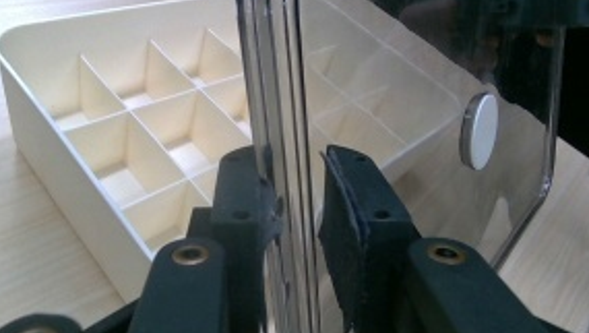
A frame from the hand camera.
**Could you estimate how far the point at column 290, row 325 is from the camera?
A: 14 cm
B: 21 cm
C: 10 cm**
C: 10 cm

**Could you estimate how far the point at column 191, row 89 is from the camera?
A: 31 cm
B: 18 cm**
A: 31 cm

**Could you estimate how far the point at column 1, row 131 is from the camera?
A: 29 cm
B: 14 cm
C: 61 cm**
A: 29 cm

**Could you estimate how far the point at column 497, row 209 is from the camera?
A: 11 cm
B: 48 cm
C: 18 cm
D: 29 cm**
D: 29 cm

**Could you estimate how far the point at column 435, row 116 is from the camera?
A: 37 cm
B: 110 cm
C: 64 cm
D: 22 cm**
D: 22 cm

**Could you estimate how far the point at column 420, row 303 is from the camera?
A: 11 cm
B: 19 cm
C: 4 cm
D: 7 cm**
D: 7 cm

**From the camera, how far is the point at column 265, row 87?
A: 9 cm
B: 3 cm
C: 1 cm
D: 5 cm**
A: 9 cm

**In the actual world, the point at column 1, row 131 is how far from the point at column 191, row 89?
A: 7 cm
B: 13 cm**
B: 13 cm

